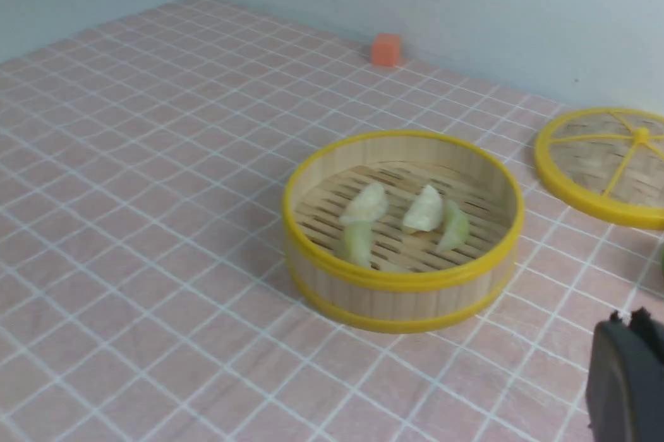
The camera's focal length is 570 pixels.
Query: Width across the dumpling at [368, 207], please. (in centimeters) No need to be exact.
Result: roughly 3 centimeters
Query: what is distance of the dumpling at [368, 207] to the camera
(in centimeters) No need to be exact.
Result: roughly 52 centimeters
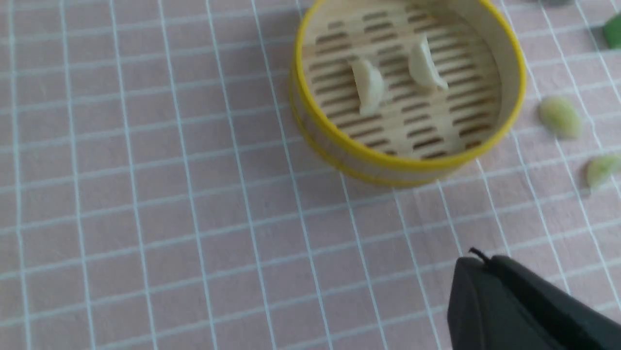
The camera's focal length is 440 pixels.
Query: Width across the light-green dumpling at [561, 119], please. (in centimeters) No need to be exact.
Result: roughly 6 centimeters
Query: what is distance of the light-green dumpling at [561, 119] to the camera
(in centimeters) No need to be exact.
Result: roughly 51 centimeters
